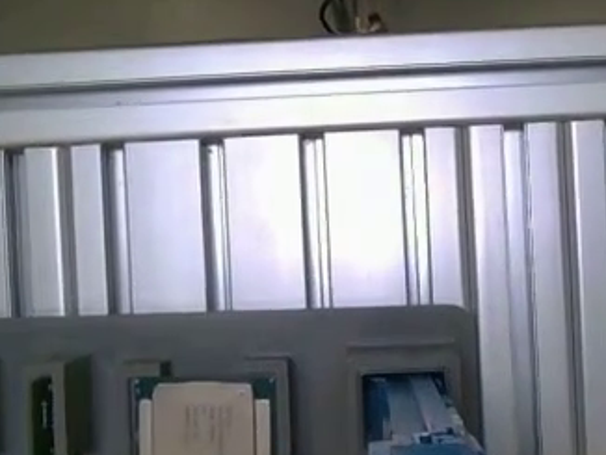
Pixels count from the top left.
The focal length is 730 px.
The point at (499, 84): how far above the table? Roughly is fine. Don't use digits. zero centimetres
